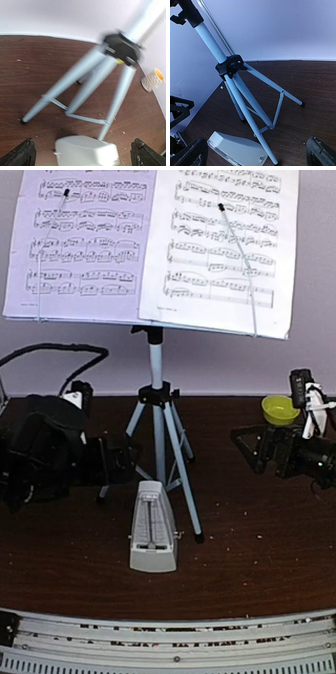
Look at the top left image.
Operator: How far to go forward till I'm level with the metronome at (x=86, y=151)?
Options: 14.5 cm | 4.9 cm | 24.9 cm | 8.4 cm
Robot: 4.9 cm
